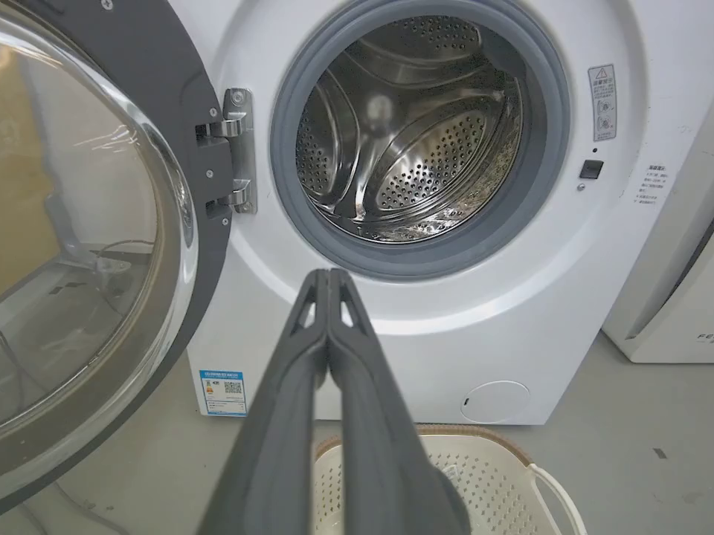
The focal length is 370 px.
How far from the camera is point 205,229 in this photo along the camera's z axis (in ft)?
1.168

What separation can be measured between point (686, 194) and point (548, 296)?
45.8 cm

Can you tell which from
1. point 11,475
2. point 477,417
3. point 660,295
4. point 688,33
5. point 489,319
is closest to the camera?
point 11,475

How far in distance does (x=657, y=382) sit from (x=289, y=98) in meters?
0.948

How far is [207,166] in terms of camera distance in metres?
0.336

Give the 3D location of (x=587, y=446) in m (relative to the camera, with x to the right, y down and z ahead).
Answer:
(0.409, 0.320, 0.662)

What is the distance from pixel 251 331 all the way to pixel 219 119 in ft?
0.961

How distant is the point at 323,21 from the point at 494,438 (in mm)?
531

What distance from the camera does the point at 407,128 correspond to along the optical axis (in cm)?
75.3

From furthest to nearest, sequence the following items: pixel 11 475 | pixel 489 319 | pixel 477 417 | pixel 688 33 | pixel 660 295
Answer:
pixel 660 295 > pixel 477 417 > pixel 489 319 > pixel 688 33 > pixel 11 475

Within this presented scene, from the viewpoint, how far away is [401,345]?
53.5 cm

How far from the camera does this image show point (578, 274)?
485 millimetres

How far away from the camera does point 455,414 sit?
63.0 cm

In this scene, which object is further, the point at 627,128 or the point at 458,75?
the point at 458,75

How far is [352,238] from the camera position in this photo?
491mm

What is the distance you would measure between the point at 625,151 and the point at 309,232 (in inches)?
14.84

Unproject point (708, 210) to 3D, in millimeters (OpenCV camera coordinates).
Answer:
(641, -104, 668)

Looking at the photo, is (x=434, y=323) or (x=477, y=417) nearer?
(x=434, y=323)

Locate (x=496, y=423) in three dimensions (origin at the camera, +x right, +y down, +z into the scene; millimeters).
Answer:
(241, 273, 652)

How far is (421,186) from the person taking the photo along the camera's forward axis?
793mm

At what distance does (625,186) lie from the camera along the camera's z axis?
0.424 metres

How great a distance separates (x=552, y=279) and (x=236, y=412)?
0.523m

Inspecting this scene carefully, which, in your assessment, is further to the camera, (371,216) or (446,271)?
(371,216)
